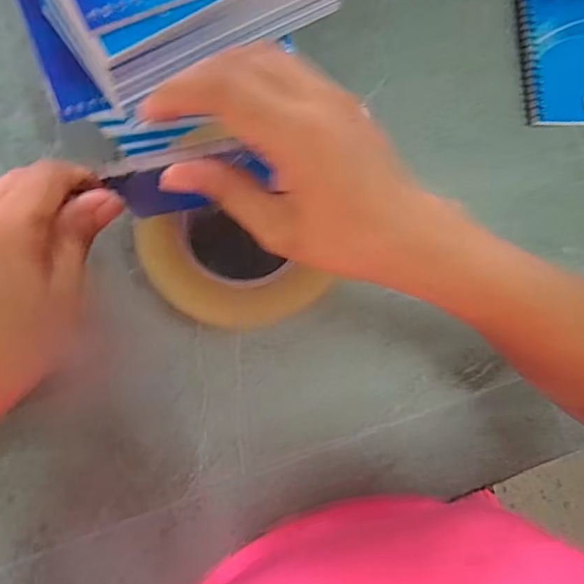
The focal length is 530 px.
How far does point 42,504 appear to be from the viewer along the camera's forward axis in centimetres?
35.5

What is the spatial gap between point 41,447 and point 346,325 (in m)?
0.221

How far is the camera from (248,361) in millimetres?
368

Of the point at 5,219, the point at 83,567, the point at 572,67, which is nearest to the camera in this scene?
the point at 5,219

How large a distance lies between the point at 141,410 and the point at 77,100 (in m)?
0.199

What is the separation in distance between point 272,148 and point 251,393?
0.728 feet

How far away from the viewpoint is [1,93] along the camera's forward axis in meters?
0.377

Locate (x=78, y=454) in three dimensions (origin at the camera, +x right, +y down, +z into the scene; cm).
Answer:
(-14.2, 10.9, 35.8)

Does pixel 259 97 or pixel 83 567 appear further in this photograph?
pixel 83 567

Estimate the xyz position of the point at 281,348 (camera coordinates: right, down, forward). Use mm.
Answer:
(-6, 40, 369)

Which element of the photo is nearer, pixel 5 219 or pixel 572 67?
pixel 5 219

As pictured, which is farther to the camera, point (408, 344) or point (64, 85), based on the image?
point (408, 344)

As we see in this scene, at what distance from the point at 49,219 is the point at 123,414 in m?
0.179

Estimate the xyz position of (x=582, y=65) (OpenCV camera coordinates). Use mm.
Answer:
(227, -176, 401)

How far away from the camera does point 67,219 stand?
230 mm

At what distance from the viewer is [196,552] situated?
0.356 metres

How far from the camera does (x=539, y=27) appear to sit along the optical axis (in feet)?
1.322

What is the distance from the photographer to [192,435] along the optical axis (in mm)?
362

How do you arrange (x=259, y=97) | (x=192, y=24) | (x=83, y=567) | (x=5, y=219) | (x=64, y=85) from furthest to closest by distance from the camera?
(x=83, y=567) > (x=64, y=85) > (x=192, y=24) > (x=5, y=219) > (x=259, y=97)

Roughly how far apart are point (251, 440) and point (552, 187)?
0.970 ft

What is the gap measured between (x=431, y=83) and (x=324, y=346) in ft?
0.709

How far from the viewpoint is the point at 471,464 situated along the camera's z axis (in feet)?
1.227

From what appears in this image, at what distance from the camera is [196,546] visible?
356 millimetres
